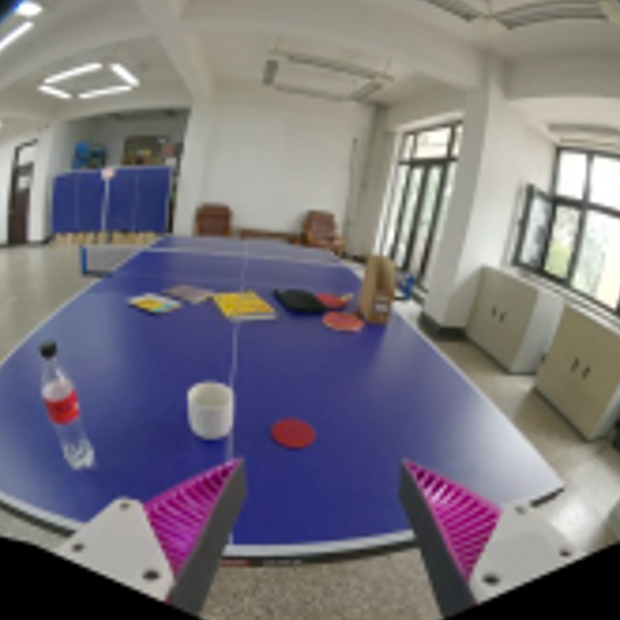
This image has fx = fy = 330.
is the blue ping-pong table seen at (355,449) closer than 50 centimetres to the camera no
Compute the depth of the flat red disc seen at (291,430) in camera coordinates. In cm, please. 65.9
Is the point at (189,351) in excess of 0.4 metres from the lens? yes
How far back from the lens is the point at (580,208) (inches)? 111.8
